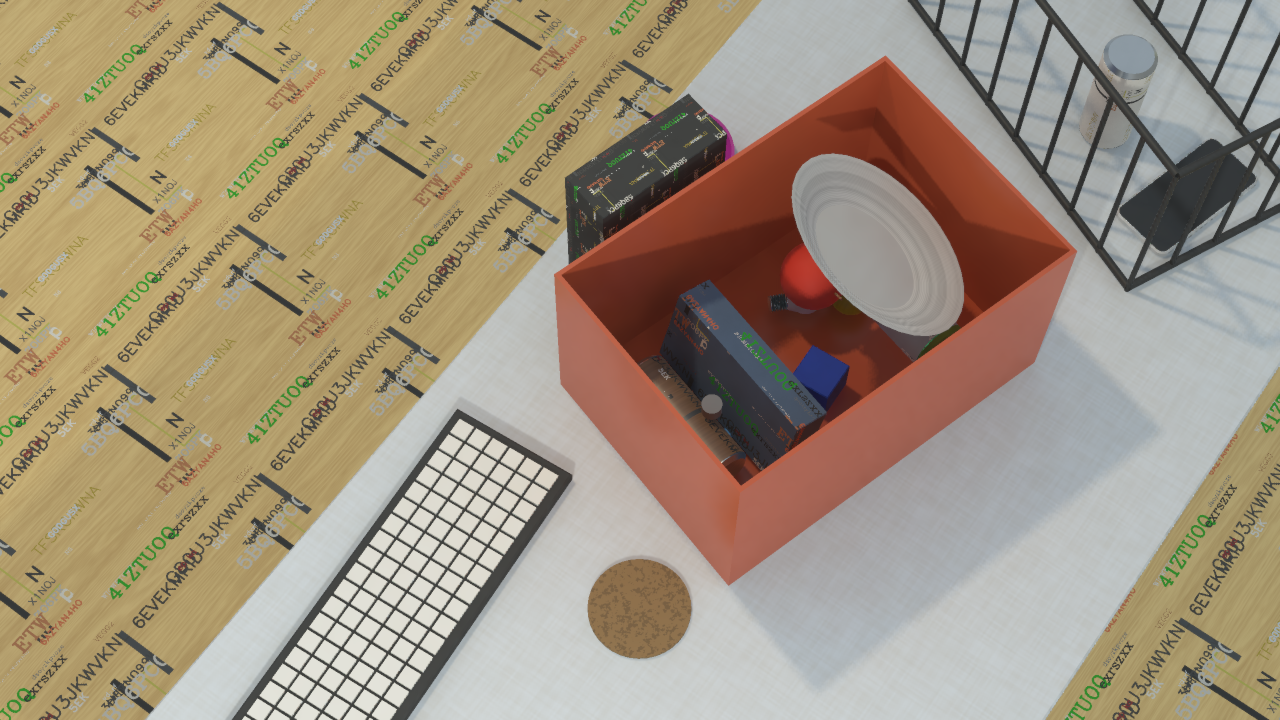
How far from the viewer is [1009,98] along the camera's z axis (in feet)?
7.311

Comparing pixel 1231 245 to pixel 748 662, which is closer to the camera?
pixel 748 662

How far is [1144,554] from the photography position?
2004 millimetres

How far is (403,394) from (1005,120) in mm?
917

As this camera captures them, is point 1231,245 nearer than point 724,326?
No

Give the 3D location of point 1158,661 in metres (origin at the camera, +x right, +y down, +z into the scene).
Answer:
(0.626, 0.364, 2.601)

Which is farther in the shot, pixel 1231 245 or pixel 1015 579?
pixel 1231 245

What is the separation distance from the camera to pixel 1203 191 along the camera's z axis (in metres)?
2.008

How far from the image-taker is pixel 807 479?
1890 millimetres

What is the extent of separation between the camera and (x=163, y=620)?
2615mm

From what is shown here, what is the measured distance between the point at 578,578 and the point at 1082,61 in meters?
0.667

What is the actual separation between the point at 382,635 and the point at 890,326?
0.534 meters

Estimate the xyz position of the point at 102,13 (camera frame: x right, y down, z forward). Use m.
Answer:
(-0.751, -0.484, 3.012)

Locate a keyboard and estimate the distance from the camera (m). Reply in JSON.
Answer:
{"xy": [413, 581], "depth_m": 1.972}

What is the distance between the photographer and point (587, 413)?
6.747 feet

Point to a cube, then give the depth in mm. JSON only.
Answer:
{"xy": [822, 376], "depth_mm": 2035}

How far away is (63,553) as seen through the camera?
8.702 feet

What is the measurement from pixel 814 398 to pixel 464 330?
915 mm

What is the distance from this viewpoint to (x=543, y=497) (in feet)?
6.587
